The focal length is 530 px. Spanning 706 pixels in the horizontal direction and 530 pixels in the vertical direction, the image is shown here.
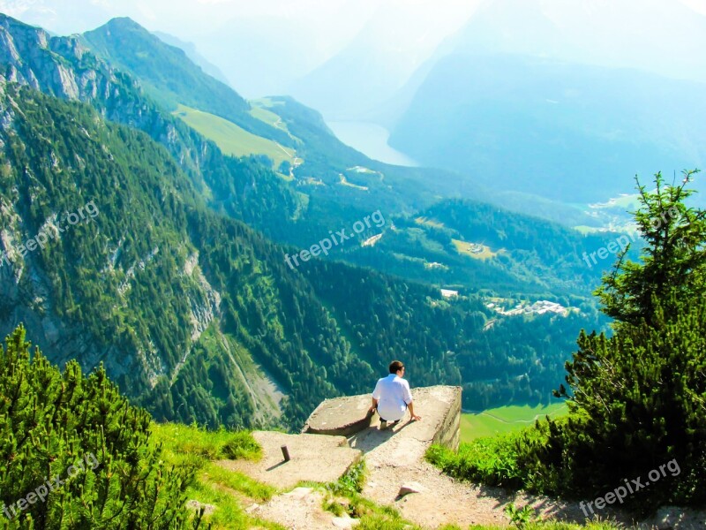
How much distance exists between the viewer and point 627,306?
21312 millimetres

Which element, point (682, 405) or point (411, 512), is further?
point (411, 512)

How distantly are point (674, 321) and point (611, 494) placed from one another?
5609 millimetres

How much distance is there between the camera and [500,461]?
15133 mm

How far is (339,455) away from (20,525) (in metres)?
10.2

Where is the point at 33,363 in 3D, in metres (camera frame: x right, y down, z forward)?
(-7.47, 2.30, 12.48)

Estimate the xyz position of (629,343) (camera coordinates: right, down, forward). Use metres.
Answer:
(7.13, 2.01, 13.78)

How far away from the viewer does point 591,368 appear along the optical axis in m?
14.0

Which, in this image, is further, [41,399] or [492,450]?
[492,450]

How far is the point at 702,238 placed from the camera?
1959 cm

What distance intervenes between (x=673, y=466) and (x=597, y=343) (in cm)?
365

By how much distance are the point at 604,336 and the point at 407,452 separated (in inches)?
294

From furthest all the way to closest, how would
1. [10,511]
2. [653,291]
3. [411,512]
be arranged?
[653,291]
[411,512]
[10,511]

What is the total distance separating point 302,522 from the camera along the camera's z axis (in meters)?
12.1

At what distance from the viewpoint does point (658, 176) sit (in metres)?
21.5

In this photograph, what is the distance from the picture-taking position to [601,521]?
1154 cm

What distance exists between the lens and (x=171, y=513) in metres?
8.59

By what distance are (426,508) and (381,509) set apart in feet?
4.64

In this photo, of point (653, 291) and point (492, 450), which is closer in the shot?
point (492, 450)

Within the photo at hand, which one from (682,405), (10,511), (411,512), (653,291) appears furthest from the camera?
(653,291)

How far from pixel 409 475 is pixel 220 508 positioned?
6.65 meters

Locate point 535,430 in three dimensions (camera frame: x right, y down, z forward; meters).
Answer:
(5.88, 5.34, 17.25)

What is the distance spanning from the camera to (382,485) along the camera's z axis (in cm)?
1580
